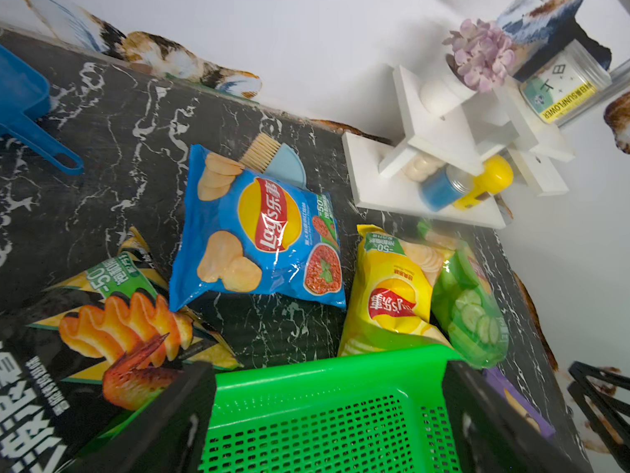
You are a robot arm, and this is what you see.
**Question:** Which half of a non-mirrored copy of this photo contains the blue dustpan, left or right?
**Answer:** Left

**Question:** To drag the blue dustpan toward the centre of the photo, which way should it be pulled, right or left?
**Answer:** Right

